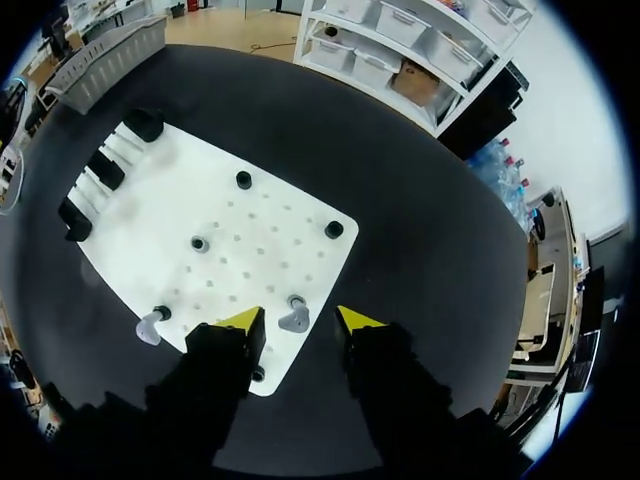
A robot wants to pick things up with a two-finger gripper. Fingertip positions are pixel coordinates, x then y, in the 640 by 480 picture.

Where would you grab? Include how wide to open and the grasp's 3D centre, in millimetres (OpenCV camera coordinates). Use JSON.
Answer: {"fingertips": [[272, 297], [313, 332]], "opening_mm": 37, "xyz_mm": [-9, 56, 135]}

